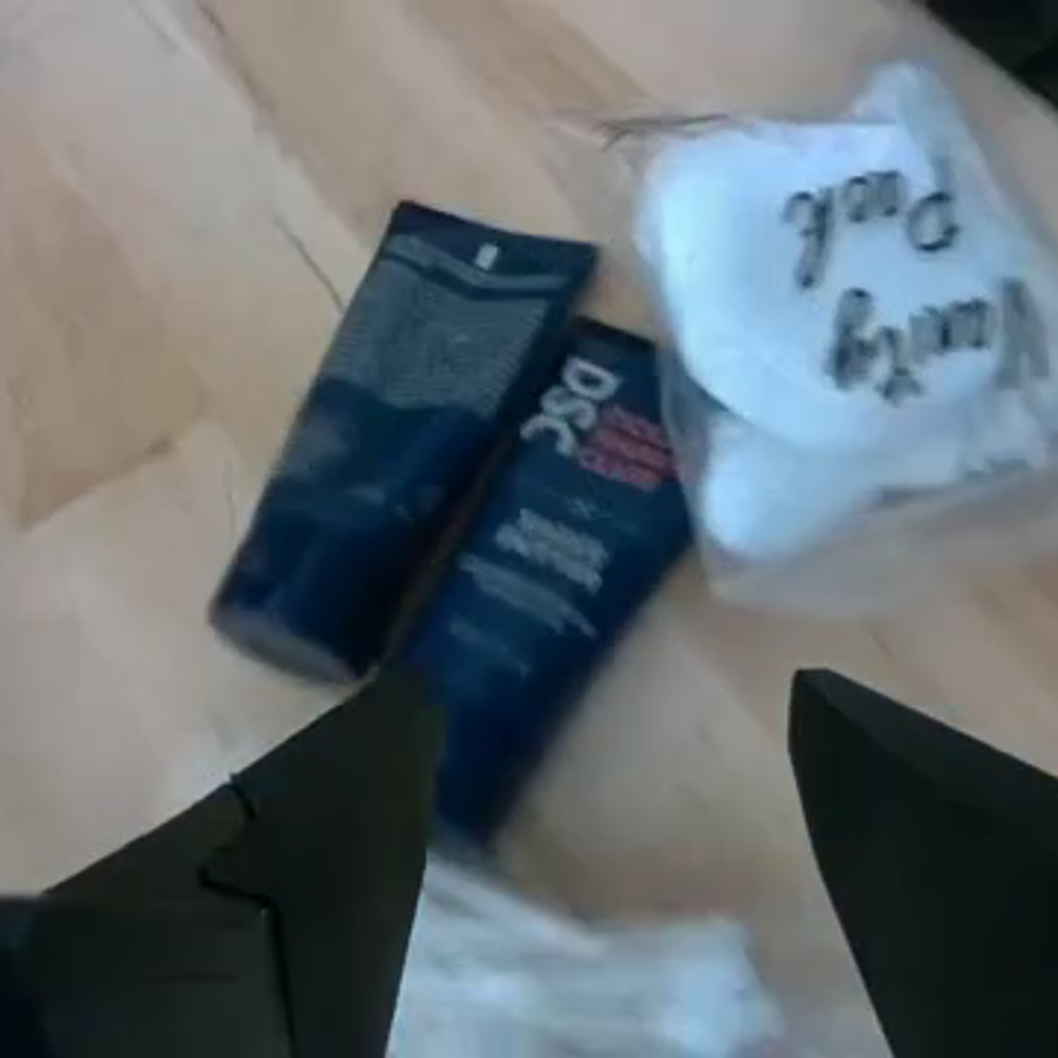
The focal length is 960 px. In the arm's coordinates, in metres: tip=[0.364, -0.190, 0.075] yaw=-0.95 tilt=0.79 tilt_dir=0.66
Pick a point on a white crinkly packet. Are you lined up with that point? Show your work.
White crinkly packet: pixel (871, 324)
Going straight down, the gripper lands at: (604, 798)
Gap right in the picture ≈ 0.047 m
Gap up in the picture ≈ 0.072 m
Picture right, in the arm's axes = (cos(yaw), sin(yaw)) = (cos(-0.95), sin(-0.95)) = (0.582, -0.813)
Picture up, in the arm's axes = (-sin(yaw), cos(yaw)) = (0.813, 0.582)
Move = gap right × picture right + gap up × picture up = 0.047 × (0.582, -0.813) + 0.072 × (0.813, 0.582) = (0.086, 0.004) m
New position = tip + move = (0.364, -0.190) + (0.086, 0.004) = (0.450, -0.186) m
Distance to move = √(0.086² + 0.004²) = 0.086 m
Lined up (within 0.02 m)? 0.086 ≥ 0.02, so no
